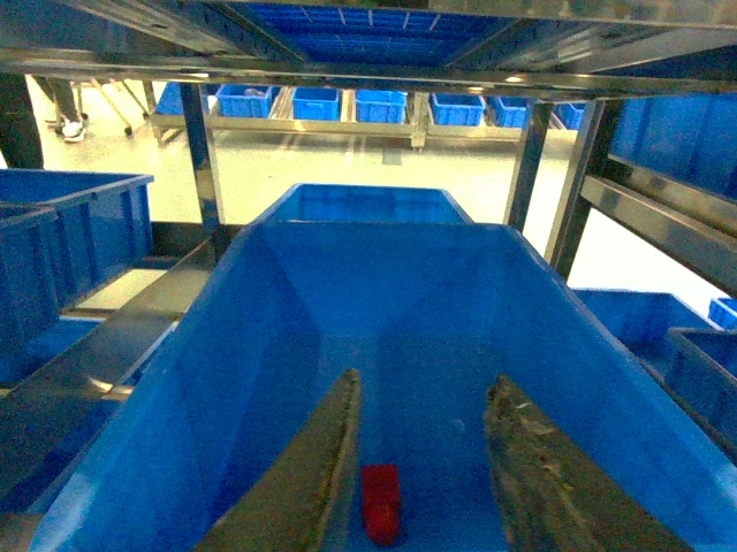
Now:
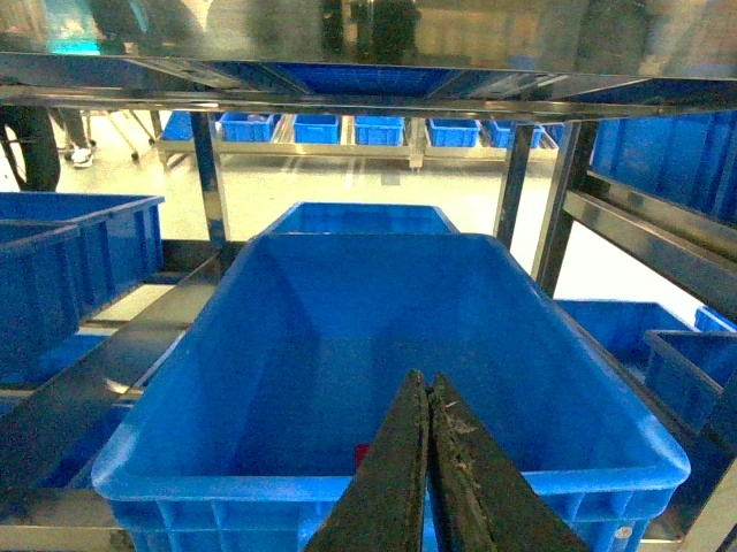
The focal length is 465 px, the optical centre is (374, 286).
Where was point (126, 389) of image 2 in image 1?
[110, 386]
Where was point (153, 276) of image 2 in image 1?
[143, 261]
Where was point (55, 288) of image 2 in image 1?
[31, 277]
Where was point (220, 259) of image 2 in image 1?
[213, 244]
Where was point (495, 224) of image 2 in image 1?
[507, 210]
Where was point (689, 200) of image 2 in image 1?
[723, 188]
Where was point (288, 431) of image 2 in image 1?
[285, 444]
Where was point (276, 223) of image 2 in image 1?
[274, 208]
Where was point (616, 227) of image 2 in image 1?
[638, 214]
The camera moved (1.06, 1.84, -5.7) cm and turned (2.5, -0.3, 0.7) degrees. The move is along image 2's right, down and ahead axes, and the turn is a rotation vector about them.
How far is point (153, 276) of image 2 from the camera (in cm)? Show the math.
Same point in image 1: (143, 261)
Lens distortion: small
Without the rotation = (143, 261) rotated by (-2.5, 0.3, -0.7) degrees = (146, 284)
Parallax in y = 284 - 276 = 8 px, too small to triangulate
Depth by eye ~ 99.9 cm
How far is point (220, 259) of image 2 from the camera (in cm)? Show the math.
Same point in image 1: (213, 244)
Lens distortion: small
Without the rotation = (213, 244) rotated by (-2.5, 0.3, -0.7) degrees = (216, 266)
Parallax in y = 266 - 259 = 7 px, too small to triangulate
Depth by eye ~ 105.4 cm
